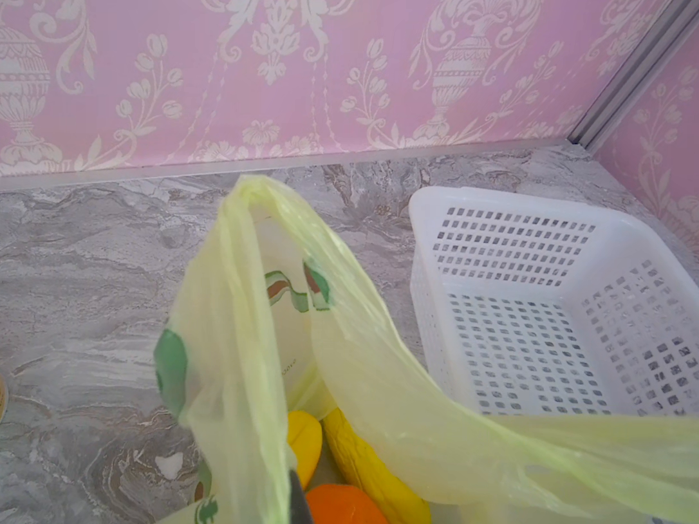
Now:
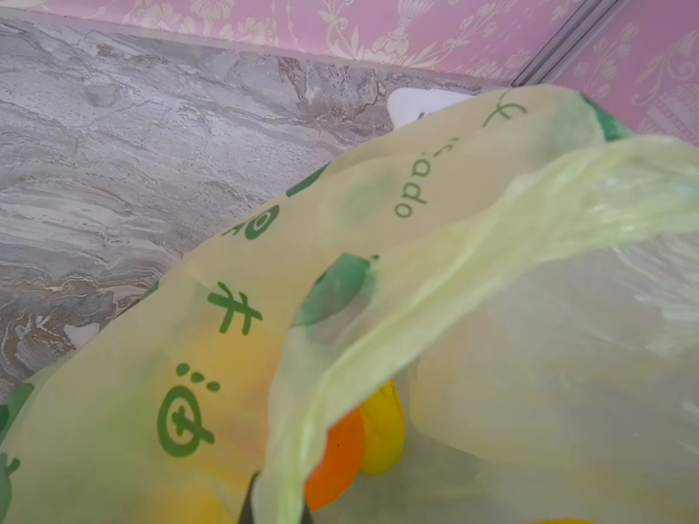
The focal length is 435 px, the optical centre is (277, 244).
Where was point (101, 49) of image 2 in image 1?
[172, 194]
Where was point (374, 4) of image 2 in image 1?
[408, 102]
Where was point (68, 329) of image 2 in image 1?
[158, 461]
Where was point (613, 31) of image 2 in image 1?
[671, 76]
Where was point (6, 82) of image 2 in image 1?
[100, 240]
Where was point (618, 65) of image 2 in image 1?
[682, 109]
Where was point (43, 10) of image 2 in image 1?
[125, 169]
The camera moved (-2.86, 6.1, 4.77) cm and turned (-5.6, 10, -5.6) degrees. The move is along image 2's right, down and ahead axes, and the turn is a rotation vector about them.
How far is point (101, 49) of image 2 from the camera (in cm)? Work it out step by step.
Match in image 1: (172, 194)
Lens distortion: small, but non-square pixels can throw off triangulation
Depth by eye ≈ 43.3 cm
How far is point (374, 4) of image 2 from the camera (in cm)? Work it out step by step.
Match in image 1: (408, 102)
Lens distortion: small, but non-square pixels can throw off triangulation
Depth by eye ≈ 57.0 cm
